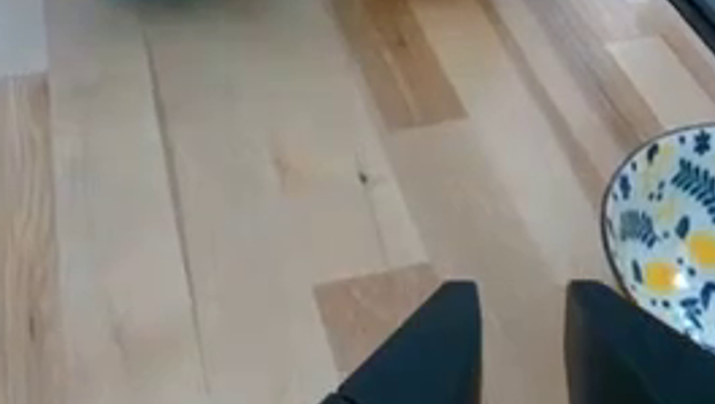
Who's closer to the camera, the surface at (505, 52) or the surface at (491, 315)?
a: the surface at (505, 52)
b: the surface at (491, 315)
b

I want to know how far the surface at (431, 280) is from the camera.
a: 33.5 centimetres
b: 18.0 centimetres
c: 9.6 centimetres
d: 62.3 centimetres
a

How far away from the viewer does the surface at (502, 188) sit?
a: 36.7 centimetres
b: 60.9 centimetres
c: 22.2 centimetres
a

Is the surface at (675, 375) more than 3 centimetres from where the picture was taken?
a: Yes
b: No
a

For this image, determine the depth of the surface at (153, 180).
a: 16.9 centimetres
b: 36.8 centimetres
b

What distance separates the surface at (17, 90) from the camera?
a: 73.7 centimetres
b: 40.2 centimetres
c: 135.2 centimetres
b

